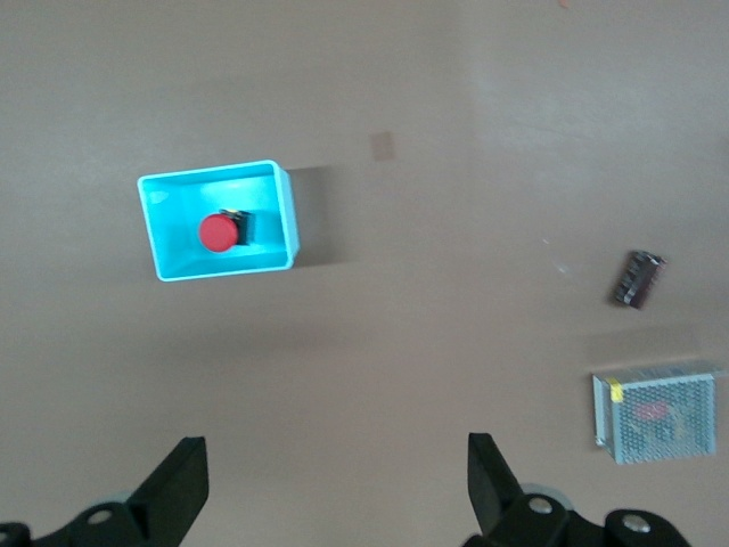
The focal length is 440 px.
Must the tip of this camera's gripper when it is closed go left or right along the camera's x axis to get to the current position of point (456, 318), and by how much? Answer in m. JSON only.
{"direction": "right", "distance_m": 0.115}

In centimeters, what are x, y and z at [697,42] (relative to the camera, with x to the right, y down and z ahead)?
(33.5, -24.0, 44.7)

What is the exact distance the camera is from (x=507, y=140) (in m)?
0.477

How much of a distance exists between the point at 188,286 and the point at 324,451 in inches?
10.67

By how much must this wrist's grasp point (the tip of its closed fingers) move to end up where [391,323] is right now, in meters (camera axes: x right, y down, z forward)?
(0.038, -0.009, 0.365)

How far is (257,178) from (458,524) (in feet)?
1.678

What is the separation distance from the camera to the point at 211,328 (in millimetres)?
544

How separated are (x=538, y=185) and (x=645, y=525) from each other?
0.442m

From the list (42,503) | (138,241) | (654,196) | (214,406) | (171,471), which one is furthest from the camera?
(42,503)

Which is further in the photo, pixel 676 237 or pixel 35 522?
pixel 35 522

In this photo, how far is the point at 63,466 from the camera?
1.964ft

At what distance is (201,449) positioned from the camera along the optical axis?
14.5 cm

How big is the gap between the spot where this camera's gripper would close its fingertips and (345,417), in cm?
41.1

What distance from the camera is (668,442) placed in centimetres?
50.4

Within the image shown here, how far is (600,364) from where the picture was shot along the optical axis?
525 mm

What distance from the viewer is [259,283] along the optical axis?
1.733 ft

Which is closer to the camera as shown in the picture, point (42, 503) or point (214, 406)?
point (214, 406)

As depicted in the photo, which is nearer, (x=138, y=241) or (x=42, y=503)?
(x=138, y=241)

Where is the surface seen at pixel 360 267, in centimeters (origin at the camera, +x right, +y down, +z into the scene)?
(-0.9, -1.3, 51.7)

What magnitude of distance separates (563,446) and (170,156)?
0.589 meters

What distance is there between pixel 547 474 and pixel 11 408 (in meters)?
0.708

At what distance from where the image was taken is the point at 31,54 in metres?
0.487

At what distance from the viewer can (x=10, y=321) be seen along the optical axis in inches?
21.93

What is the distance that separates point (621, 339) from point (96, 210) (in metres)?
0.640

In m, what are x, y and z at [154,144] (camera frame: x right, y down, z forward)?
(-0.244, -0.153, 0.500)

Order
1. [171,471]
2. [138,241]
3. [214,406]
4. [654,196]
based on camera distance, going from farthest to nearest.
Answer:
[214,406] > [138,241] > [654,196] > [171,471]

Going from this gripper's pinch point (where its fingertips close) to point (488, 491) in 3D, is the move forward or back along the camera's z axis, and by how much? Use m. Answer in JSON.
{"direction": "back", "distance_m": 0.042}
